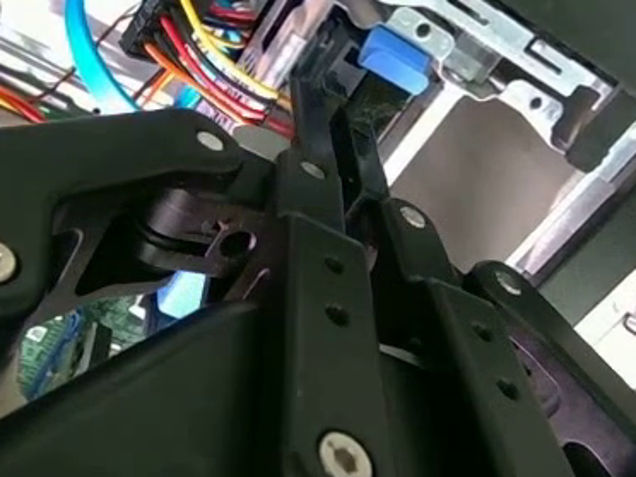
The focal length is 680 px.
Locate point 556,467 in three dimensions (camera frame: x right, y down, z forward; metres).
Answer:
(0.026, 0.025, 0.078)

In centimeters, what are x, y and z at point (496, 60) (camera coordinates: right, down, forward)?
(4.3, -4.3, 16.4)

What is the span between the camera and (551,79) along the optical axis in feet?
0.509

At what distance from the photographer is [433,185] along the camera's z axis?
0.924 ft

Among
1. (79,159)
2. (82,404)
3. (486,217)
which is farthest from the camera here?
(486,217)

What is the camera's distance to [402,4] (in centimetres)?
14.1

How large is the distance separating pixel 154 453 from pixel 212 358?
0.016 m

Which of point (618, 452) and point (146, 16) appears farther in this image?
point (146, 16)

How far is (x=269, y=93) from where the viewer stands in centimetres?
17.2

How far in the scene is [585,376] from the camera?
4.17 inches

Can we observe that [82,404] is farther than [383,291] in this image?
No

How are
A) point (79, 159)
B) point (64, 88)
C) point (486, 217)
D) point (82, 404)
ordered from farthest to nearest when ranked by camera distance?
point (64, 88)
point (486, 217)
point (79, 159)
point (82, 404)

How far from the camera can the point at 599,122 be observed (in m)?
0.163

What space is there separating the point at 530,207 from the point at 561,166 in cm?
1.4

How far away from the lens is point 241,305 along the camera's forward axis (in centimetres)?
8.9

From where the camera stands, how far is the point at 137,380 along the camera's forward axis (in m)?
0.071

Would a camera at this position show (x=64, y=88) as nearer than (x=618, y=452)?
No

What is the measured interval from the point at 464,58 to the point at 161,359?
0.117 m

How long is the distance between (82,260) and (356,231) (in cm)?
5.2

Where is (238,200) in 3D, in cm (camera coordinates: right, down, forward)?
(-1.4, -0.7, 11.5)

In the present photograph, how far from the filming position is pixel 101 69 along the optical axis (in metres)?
0.152

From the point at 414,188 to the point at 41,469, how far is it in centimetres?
25.0
